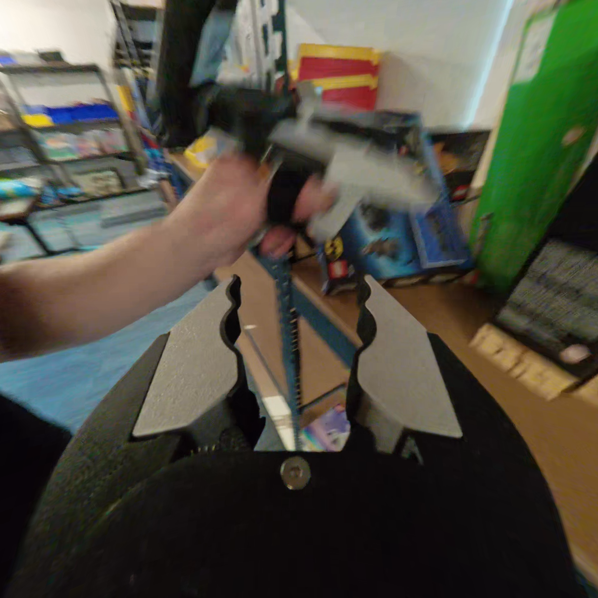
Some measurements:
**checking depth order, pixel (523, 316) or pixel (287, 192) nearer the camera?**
Pixel (287, 192).

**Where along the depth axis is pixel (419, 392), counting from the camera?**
Approx. 2.7 inches.

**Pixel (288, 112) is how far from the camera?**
Approx. 6.7 inches.

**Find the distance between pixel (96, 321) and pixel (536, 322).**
Approx. 16.1 inches.

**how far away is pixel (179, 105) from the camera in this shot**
Approx. 6.3 inches.

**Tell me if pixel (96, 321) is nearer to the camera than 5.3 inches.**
No.

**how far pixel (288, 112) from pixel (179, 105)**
Approx. 2.8 inches.

